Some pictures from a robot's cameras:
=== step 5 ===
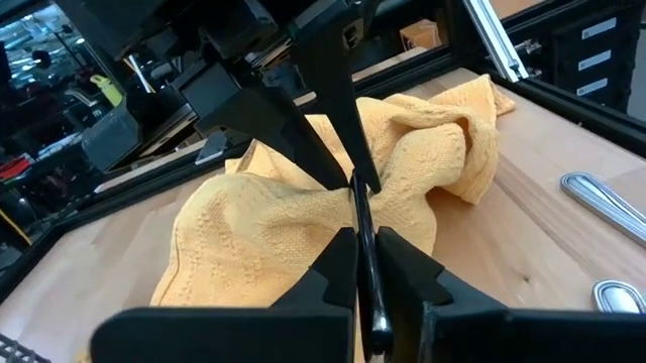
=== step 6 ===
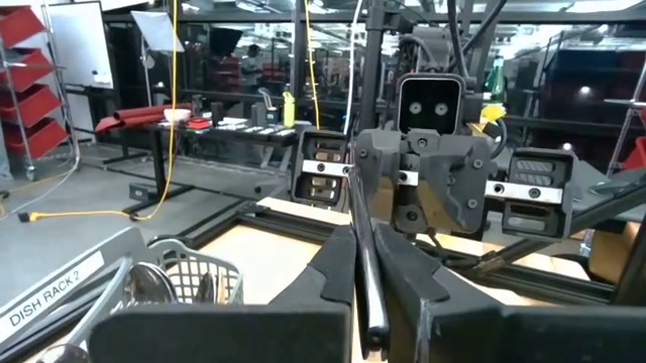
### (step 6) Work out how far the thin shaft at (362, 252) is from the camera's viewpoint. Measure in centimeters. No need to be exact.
9

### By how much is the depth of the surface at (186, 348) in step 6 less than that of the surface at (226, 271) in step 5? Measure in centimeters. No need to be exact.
16

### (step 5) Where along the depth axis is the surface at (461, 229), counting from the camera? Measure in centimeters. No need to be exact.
24

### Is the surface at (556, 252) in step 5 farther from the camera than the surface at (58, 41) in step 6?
no

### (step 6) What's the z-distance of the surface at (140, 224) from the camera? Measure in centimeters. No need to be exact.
255

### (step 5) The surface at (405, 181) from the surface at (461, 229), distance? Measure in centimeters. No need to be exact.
8

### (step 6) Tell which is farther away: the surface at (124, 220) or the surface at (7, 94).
surface at (7, 94)

